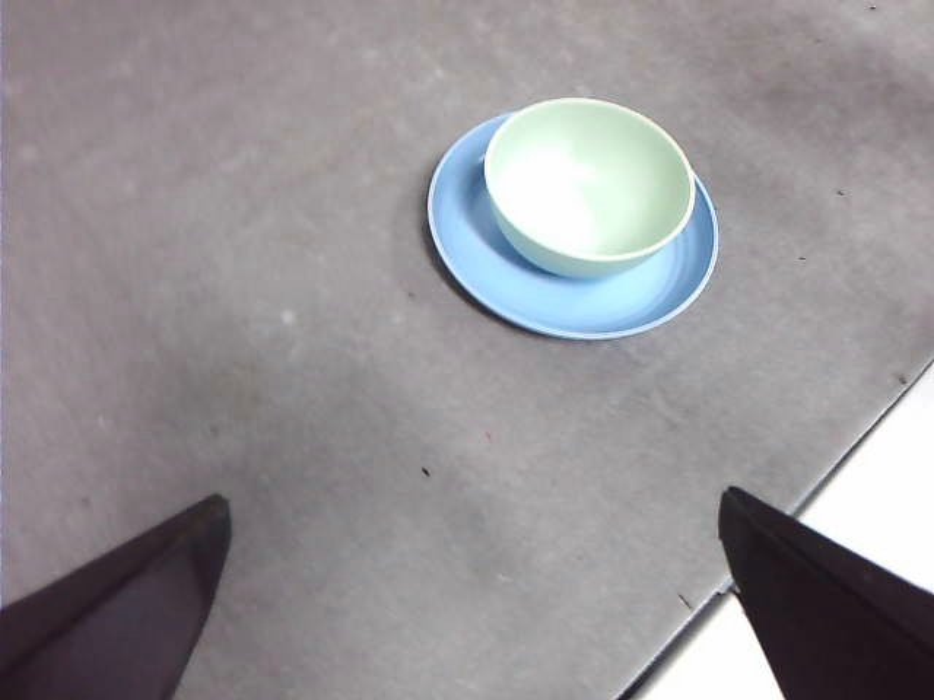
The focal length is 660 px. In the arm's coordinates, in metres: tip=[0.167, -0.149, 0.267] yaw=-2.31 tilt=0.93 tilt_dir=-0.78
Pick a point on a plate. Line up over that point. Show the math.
Plate: pixel (482, 255)
Where the gripper would land: (454, 677)
Error right in the picture: about 0.013 m
Error up in the picture: about 0.258 m
Picture right, in the arm's axes = (cos(yaw), sin(yaw)) = (cos(-2.31), sin(-2.31)) = (-0.674, -0.739)
Picture up, in the arm's axes = (-sin(yaw), cos(yaw)) = (0.739, -0.674)
Move = error right * picture right + error up * picture up = 0.013 * (-0.674, -0.739) + 0.258 * (0.739, -0.674) = (0.182, -0.183) m
Goal = tip + move = (0.167, -0.149) + (0.182, -0.183) = (0.349, -0.332) m
Distance to move = sqrt(0.182^2 + (-0.183)^2) = 0.258 m
Already lined up (within 0.02 m)? 0.258 >= 0.02, so no
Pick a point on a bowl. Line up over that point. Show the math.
Bowl: pixel (588, 183)
Where the gripper would land: (454, 677)
Error right in the picture: about 0.094 m
Error up in the picture: about 0.330 m
Picture right, in the arm's axes = (cos(yaw), sin(yaw)) = (cos(-2.31), sin(-2.31)) = (-0.674, -0.739)
Picture up, in the arm's axes = (-sin(yaw), cos(yaw)) = (0.739, -0.674)
Move = error right * picture right + error up * picture up = 0.094 * (-0.674, -0.739) + 0.330 * (0.739, -0.674) = (0.181, -0.292) m
Goal = tip + move = (0.167, -0.149) + (0.181, -0.292) = (0.348, -0.441) m
Distance to move = sqrt(0.181^2 + (-0.292)^2) = 0.344 m
Already lined up (within 0.02 m)? 0.344 >= 0.02, so no
